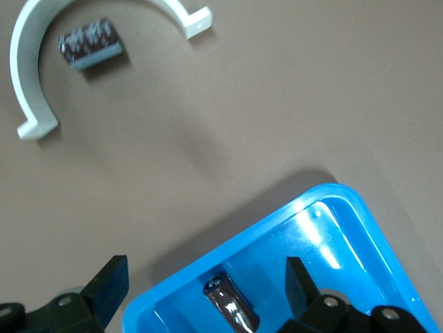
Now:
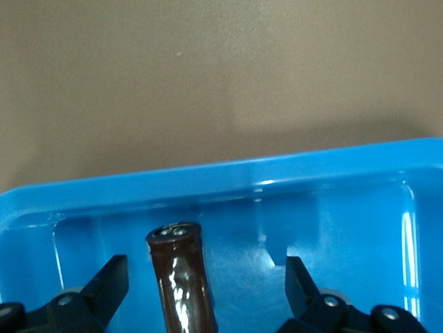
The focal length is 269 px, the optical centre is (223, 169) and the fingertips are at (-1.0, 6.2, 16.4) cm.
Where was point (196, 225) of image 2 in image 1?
[223, 273]
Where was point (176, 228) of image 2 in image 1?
[215, 280]
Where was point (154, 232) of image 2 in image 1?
[205, 287]
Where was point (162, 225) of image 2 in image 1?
[207, 280]
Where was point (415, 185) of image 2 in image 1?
[330, 204]
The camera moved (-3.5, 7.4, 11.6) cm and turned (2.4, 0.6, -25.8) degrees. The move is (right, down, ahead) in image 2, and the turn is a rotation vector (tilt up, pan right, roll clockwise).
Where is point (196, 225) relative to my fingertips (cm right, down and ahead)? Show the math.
In image 1: (223, 273)
Lens distortion: small
With the camera's turn undone = (223, 273) rotated by (-2.4, -0.6, 25.8) degrees = (172, 275)
Shift in y = 275 − 225 = 50 px
Pixels from centre = 275 − 169 = 106 px
Depth = (focal length × move down − pixels from centre × move ahead) / shift = (269 × 7.4 − 106 × 11.6) / 50 = (1990.6 − 1229.6) / 50 = 761 / 50 = 15.2 cm
Right of the camera = (x − centre x) × depth / focal length = (196 − 223) × 15.2 / 269 = -1.5 cm
Down from the camera = (y − centre y) × depth / focal length = (225 − 169) × 15.2 / 269 = 3.2 cm
Offset = (right, down, depth) − fingertips = (-1.5, 3.2, 15.2) − (-1.0, 6.2, 16.4) = (-0.5, -3.0, -1.2) cm
Between the fingers? no
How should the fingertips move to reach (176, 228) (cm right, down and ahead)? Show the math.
In image 1: (215, 280)
Lens distortion: small
With the camera's turn undone = (215, 280) rotated by (-2.4, -0.6, 25.8) degrees = (161, 278)
Shift in y = 278 − 228 = 50 px
Pixels from centre = 278 − 169 = 109 px
Depth = (focal length × move down − pixels from centre × move ahead) / shift = (269 × 7.4 − 109 × 11.6) / 50 = (1990.6 − 1264.4) / 50 = 726.2 / 50 = 14.5 cm
Right of the camera = (x − centre x) × depth / focal length = (176 − 223) × 14.5 / 269 = -2.5 cm
Down from the camera = (y − centre y) × depth / focal length = (228 − 169) × 14.5 / 269 = 3.2 cm
Offset = (right, down, depth) − fingertips = (-2.5, 3.2, 14.5) − (-1.0, 6.2, 16.4) = (-1.5, -3.0, -1.9) cm
Between the fingers? no
